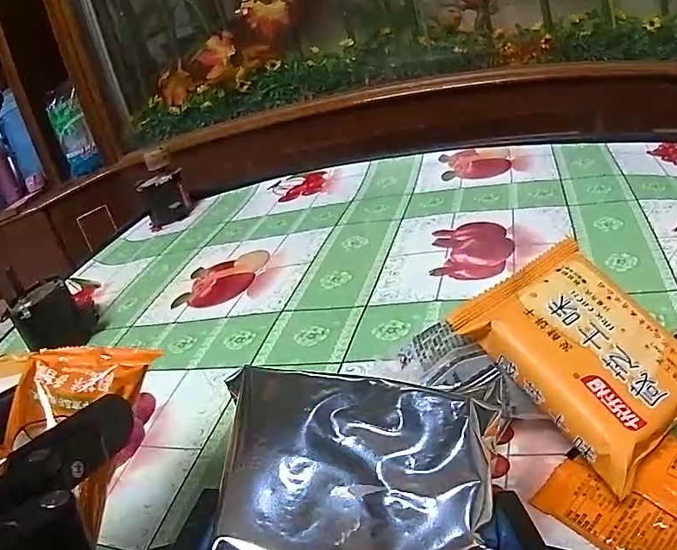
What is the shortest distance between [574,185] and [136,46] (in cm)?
132.9

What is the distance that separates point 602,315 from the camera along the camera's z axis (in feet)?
0.656

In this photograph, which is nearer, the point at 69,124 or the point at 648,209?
the point at 648,209

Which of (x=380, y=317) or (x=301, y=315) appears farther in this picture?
(x=301, y=315)

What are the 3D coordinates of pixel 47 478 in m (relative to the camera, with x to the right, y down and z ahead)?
(-0.074, 0.048, 0.111)

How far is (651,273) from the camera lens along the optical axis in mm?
301

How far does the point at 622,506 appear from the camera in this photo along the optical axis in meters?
0.162

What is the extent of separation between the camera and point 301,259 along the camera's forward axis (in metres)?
0.438

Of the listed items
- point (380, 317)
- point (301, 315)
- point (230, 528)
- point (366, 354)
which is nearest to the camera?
point (230, 528)

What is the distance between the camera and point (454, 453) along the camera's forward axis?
11.0 cm

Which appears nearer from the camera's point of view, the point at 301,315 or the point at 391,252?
the point at 301,315

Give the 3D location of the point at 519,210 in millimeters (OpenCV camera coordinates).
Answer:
(149, -57, 423)

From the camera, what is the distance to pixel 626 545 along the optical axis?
0.151 m

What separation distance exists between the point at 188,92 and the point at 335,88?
40.8cm

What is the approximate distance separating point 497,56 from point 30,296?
111.5 cm

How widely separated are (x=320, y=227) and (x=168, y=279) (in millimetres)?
151

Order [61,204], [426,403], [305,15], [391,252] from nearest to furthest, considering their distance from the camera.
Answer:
[426,403]
[391,252]
[305,15]
[61,204]

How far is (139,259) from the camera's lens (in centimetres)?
56.1

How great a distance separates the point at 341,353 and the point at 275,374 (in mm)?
180

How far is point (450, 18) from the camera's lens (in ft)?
3.793

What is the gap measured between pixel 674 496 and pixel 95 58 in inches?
63.94

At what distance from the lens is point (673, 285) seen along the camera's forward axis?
0.932 ft

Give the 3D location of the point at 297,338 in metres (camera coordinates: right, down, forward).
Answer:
(-0.026, 0.040, 0.335)
